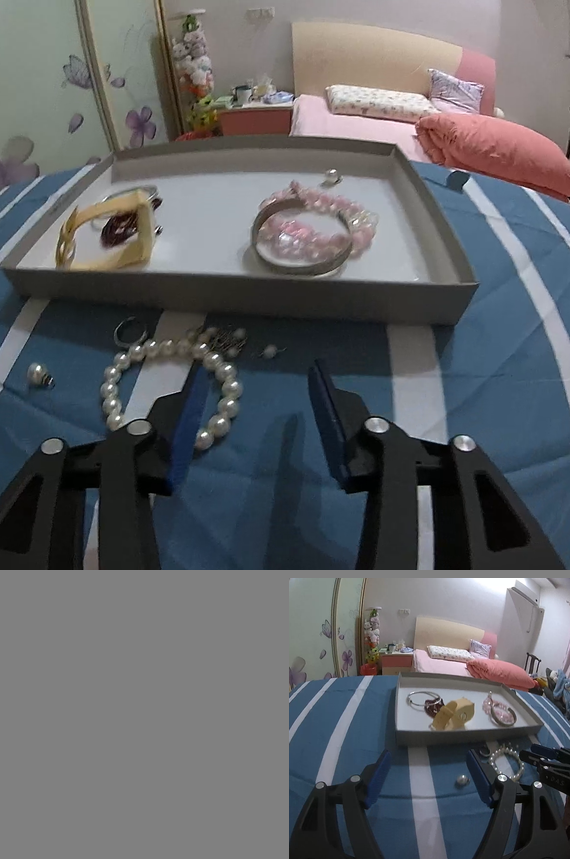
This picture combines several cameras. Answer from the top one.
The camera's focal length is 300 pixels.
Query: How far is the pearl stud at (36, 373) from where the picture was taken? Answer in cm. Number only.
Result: 12.5
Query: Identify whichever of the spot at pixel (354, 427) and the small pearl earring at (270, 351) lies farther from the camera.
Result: small pearl earring at (270, 351)
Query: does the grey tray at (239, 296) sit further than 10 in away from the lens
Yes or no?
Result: No
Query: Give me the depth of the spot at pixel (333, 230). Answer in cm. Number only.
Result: 21.9
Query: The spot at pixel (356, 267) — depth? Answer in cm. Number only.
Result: 19.2
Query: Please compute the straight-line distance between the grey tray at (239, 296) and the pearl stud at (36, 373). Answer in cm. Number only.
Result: 13.0
